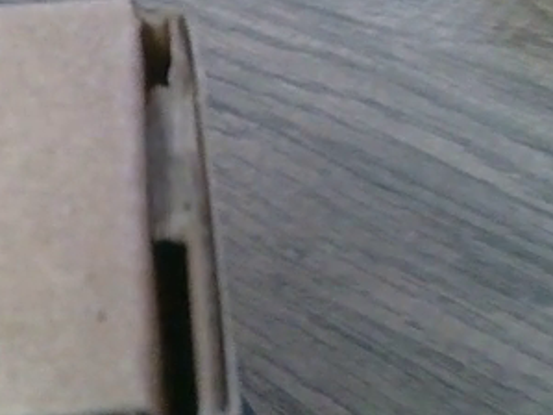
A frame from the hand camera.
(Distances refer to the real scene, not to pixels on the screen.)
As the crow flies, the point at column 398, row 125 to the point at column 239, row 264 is 0.062 m.
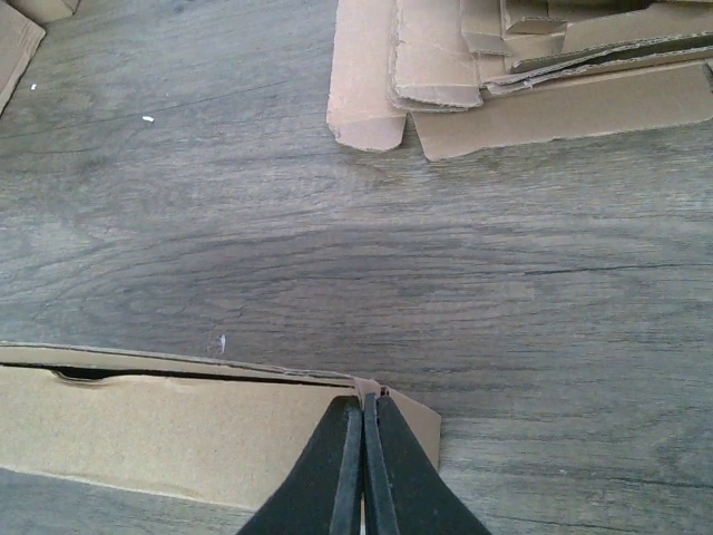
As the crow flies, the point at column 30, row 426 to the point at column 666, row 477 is 0.251 m.
